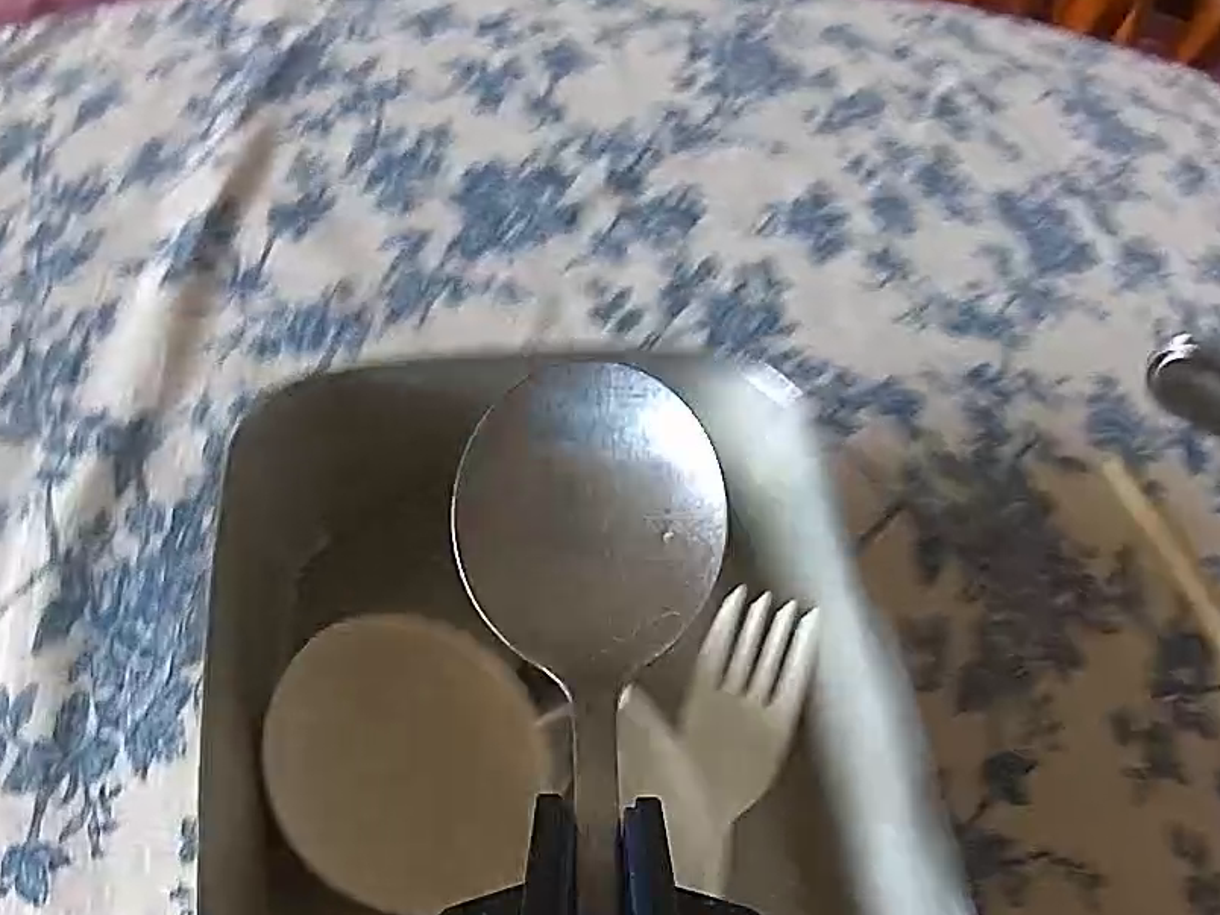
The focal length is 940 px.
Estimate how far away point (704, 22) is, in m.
0.441
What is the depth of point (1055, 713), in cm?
22.0
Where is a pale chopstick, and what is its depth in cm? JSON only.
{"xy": [1128, 489], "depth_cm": 26.9}
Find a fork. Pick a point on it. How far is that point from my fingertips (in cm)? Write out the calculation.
Where the fingertips would meet: at (598, 837), depth: about 13.1 cm
Fork: at (748, 688), depth: about 20.1 cm
Forward = object depth - fingertip depth = 20.1 - 13.1 = 7.0 cm
Right of the fingertips: about 3.3 cm
Down from the fingertips: about -1.4 cm
Total distance = sqrt(forward^2 + right^2 + down^2) = sqrt(7.0^2 + 3.3^2 + (-1.4)^2) = 7.9 cm
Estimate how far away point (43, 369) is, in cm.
25.8
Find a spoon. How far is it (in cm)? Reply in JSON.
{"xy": [587, 510], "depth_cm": 14.1}
